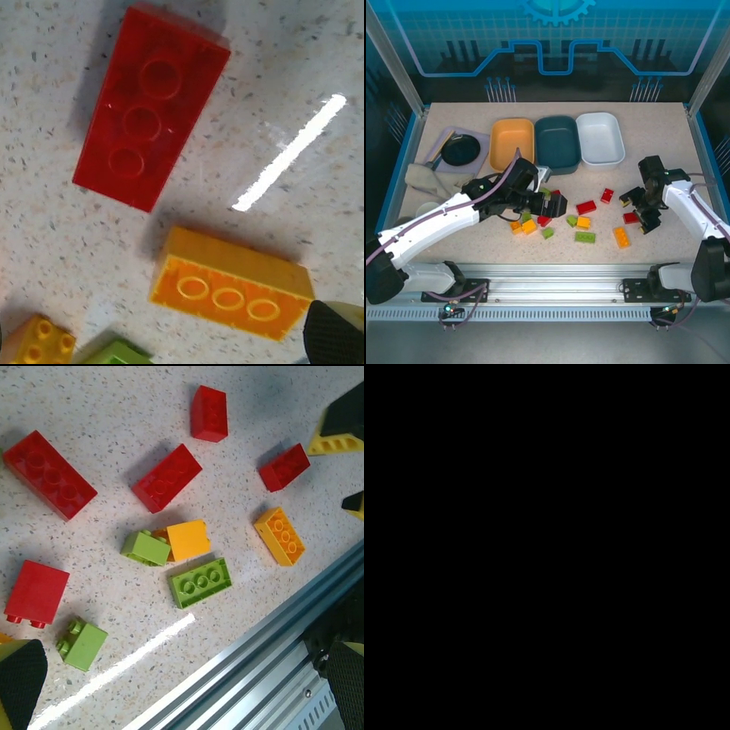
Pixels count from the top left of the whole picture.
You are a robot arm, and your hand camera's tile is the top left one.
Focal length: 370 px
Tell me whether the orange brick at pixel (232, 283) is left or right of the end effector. right
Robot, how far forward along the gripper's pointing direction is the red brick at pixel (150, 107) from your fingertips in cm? 4.8
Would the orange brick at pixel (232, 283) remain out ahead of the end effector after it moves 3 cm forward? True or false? true
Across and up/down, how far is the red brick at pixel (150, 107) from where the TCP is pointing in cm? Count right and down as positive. [+0.0, -4.2]
